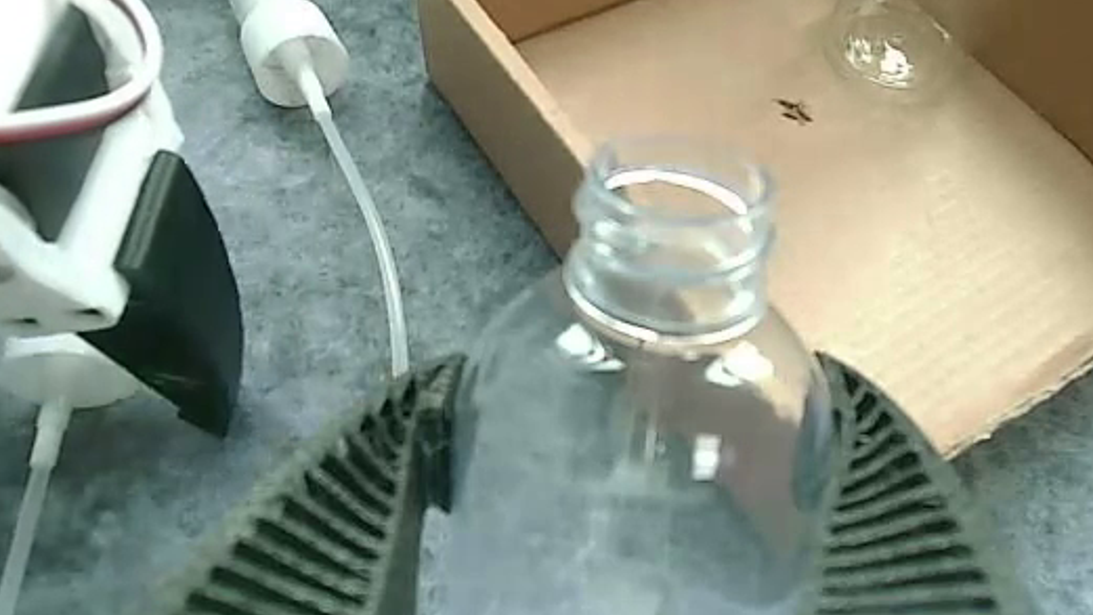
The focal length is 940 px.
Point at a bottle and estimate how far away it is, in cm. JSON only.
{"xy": [645, 427], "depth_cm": 9.8}
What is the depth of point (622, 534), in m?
0.099
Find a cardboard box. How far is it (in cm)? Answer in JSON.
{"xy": [980, 238], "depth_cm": 24.4}
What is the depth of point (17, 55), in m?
0.119
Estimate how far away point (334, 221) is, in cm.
22.9
